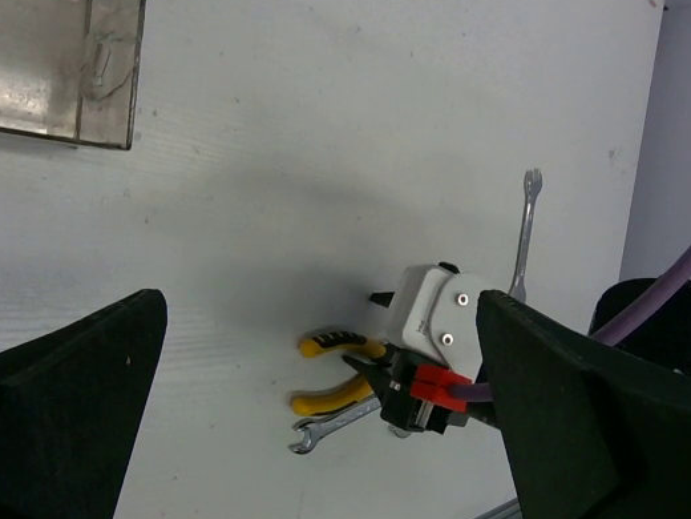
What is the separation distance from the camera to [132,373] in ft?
0.42

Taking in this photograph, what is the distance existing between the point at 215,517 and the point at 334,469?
0.10 metres

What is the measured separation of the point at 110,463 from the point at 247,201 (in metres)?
0.23

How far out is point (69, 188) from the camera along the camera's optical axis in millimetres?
258

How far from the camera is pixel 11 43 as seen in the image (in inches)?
9.00

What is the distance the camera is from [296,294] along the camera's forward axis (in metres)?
0.37

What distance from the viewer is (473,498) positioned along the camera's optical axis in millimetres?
581

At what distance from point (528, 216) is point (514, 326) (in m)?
0.48

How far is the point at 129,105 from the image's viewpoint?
8.13 inches

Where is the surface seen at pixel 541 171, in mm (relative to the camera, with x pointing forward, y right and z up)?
(572, 217, 98)

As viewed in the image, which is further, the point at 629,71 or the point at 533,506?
the point at 629,71

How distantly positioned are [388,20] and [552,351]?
1.142ft

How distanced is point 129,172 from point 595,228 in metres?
0.61

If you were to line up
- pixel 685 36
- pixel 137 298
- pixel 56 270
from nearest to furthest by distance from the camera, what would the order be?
pixel 137 298 → pixel 56 270 → pixel 685 36

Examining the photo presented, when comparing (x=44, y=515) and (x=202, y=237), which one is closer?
(x=44, y=515)

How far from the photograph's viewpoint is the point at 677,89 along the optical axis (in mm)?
774

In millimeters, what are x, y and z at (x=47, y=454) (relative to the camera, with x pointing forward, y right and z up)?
(91, -53, -34)

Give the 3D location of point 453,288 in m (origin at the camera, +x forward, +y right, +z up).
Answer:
(0.284, 0.059, -0.015)

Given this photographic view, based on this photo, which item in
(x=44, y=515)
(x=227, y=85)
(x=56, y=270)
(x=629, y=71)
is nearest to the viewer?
(x=44, y=515)

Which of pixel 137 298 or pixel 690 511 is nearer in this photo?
pixel 690 511

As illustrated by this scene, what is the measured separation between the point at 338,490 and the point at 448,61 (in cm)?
36.9

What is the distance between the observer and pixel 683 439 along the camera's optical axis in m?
0.06

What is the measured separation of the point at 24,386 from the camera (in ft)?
0.28
